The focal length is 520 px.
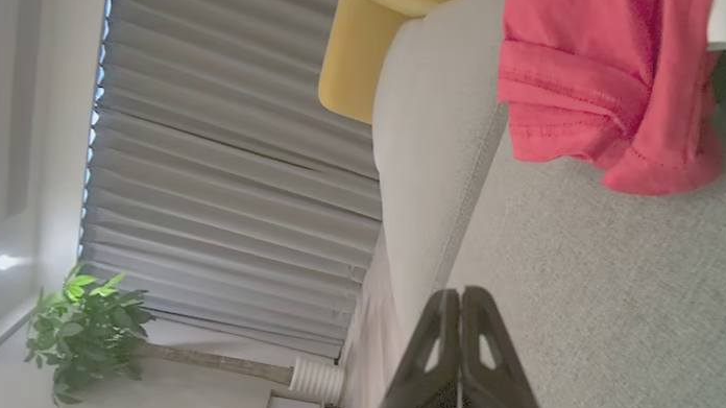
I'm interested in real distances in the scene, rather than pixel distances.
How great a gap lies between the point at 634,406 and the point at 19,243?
178.78 inches

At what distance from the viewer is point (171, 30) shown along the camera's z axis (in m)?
3.73

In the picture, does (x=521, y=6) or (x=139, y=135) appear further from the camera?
(x=139, y=135)

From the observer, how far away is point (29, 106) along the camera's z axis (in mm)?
3712

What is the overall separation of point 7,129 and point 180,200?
105.9cm

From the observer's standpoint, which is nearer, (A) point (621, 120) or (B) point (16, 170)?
(A) point (621, 120)

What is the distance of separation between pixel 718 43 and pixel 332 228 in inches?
156.79

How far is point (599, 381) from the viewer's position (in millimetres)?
184

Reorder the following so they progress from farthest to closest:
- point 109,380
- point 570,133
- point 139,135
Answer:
point 139,135 → point 109,380 → point 570,133

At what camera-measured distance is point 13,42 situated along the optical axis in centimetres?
339.6

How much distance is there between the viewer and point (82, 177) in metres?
3.99

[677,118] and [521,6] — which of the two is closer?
[677,118]

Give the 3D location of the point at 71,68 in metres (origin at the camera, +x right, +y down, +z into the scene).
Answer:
(-1.850, -0.856, 3.764)

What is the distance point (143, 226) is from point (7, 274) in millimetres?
911

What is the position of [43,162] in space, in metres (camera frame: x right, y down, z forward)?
(-2.153, -0.266, 3.948)

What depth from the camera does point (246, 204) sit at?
405.6 cm

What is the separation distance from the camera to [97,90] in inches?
150.49

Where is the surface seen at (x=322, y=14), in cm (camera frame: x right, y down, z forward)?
(-24.6, -125.4, 368.0)

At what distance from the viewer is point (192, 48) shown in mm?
3753

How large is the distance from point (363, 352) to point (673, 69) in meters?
3.26

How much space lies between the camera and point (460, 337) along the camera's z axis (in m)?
0.09

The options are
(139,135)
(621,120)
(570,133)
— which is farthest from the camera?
(139,135)

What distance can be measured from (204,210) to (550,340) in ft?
13.26
